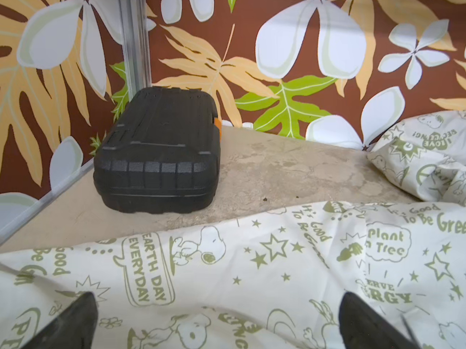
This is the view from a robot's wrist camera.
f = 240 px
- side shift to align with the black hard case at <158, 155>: Left by 6.4 centimeters
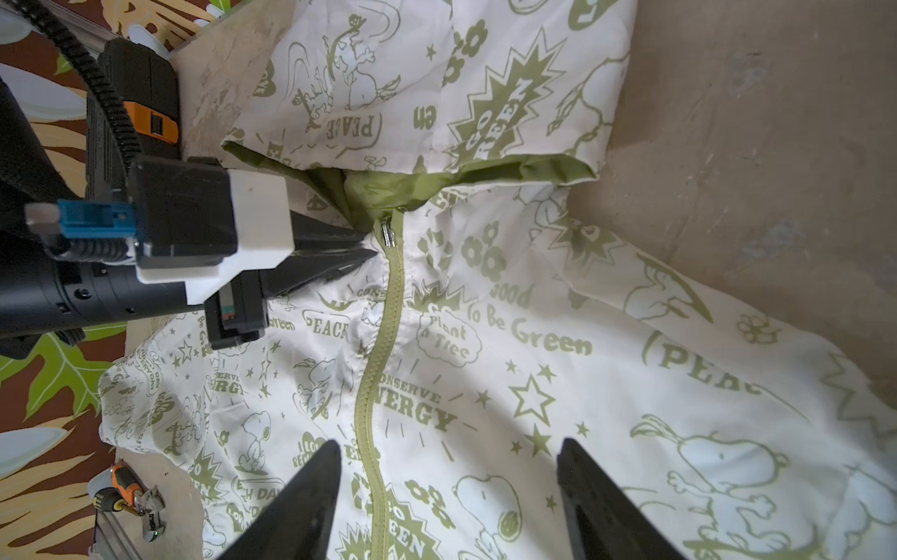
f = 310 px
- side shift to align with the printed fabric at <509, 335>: Right by 3.2 centimeters
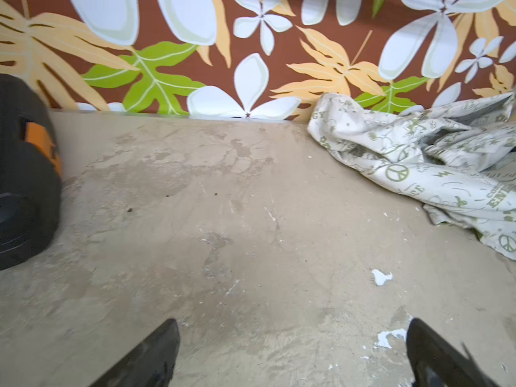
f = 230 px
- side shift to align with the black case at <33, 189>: Left by 25.4 centimeters
